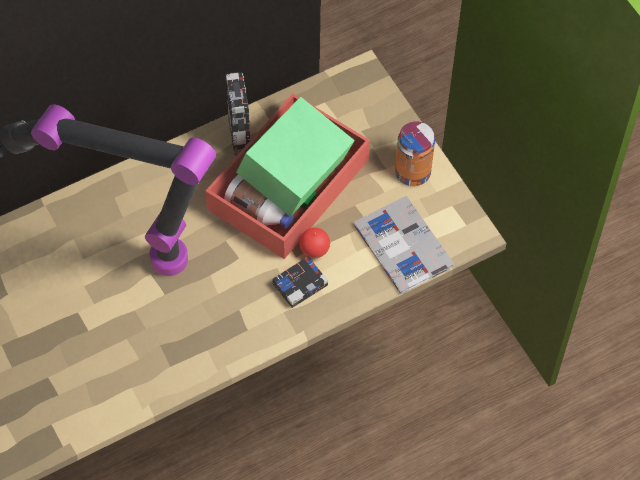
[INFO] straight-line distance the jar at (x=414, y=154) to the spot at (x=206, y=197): 0.4 meters
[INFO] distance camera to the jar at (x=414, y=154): 3.5 meters
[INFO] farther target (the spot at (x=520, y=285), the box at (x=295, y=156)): the spot at (x=520, y=285)
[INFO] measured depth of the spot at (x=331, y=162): 3.5 meters
